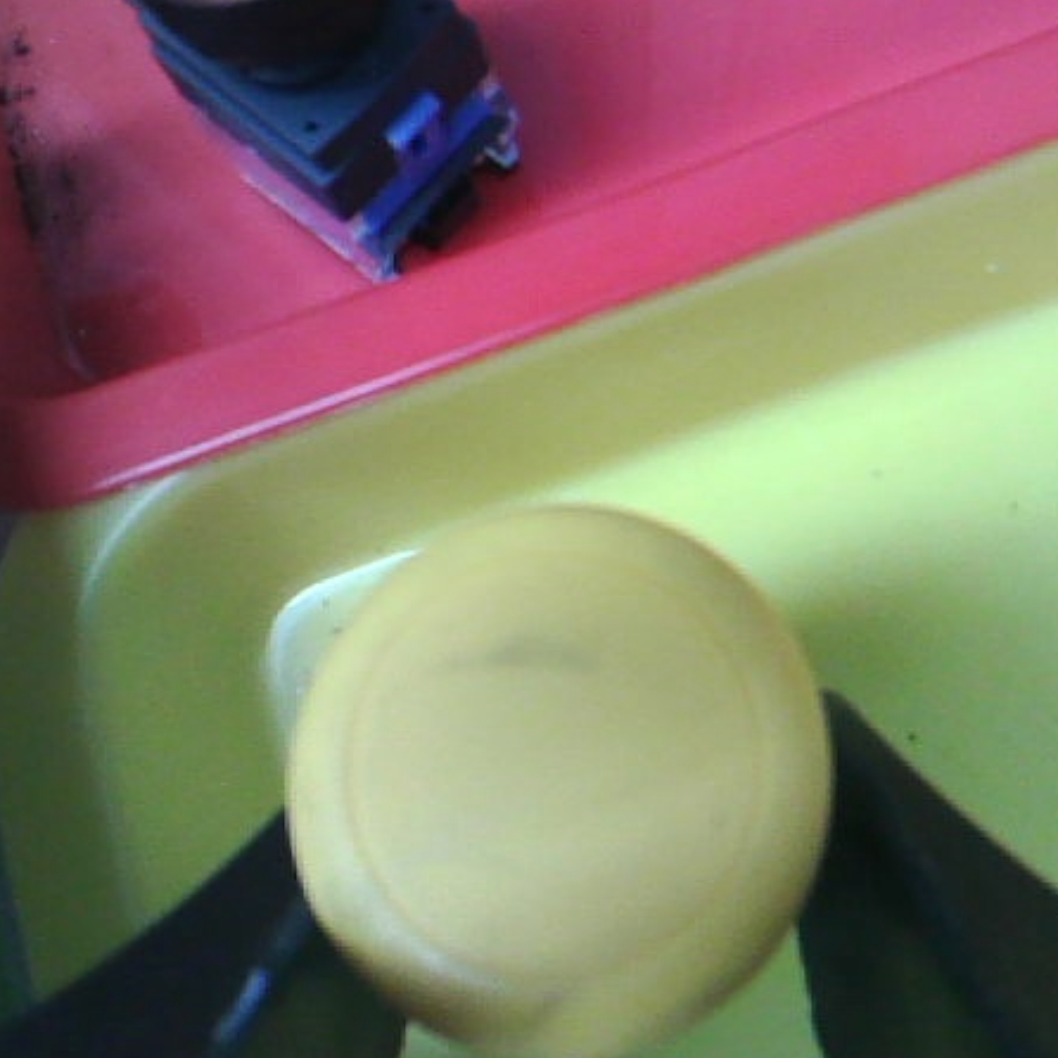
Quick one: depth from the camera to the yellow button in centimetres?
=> 7.7 cm
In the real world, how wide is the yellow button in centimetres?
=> 3.6 cm
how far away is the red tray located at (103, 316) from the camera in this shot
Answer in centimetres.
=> 18.2 cm
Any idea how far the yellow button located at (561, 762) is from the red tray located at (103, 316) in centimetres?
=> 13.6 cm
